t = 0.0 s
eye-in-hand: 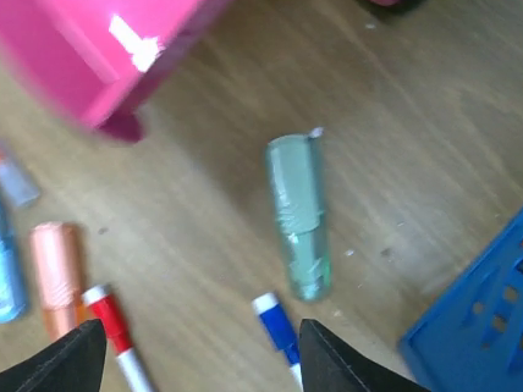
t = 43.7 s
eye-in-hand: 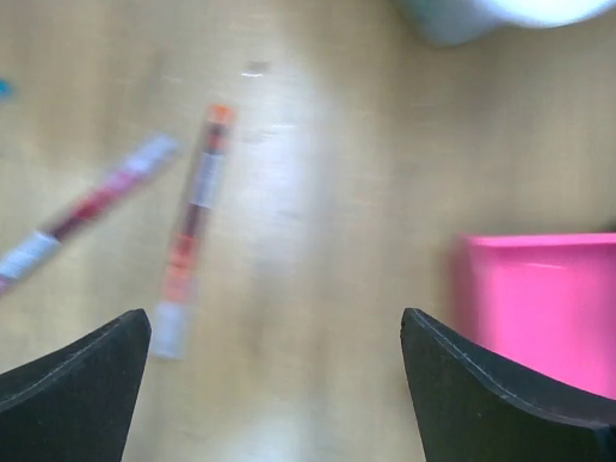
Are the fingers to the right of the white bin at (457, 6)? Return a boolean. false
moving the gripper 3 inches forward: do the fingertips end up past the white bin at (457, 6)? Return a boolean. false
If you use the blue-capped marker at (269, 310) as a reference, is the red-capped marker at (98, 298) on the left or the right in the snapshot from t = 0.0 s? left
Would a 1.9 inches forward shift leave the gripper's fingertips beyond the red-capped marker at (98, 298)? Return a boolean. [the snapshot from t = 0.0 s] false
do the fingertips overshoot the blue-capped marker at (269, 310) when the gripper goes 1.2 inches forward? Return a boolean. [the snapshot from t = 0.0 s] false
